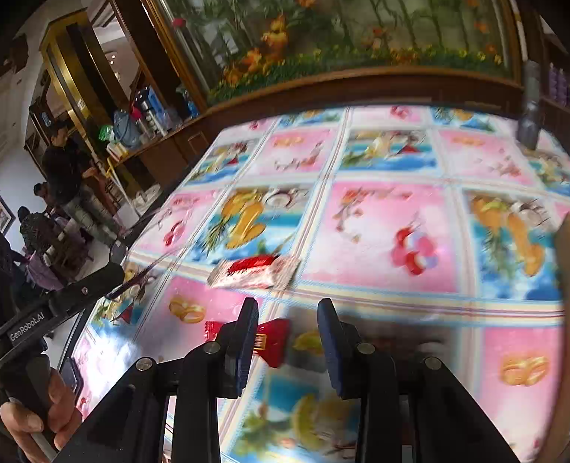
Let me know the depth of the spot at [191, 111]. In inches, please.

47.4 inches.

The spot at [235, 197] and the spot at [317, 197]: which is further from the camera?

The spot at [235, 197].

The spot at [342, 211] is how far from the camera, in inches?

8.6 inches.

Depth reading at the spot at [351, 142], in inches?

12.2 inches.

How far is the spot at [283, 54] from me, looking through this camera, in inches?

35.4 inches.

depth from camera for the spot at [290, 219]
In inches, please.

9.2 inches.

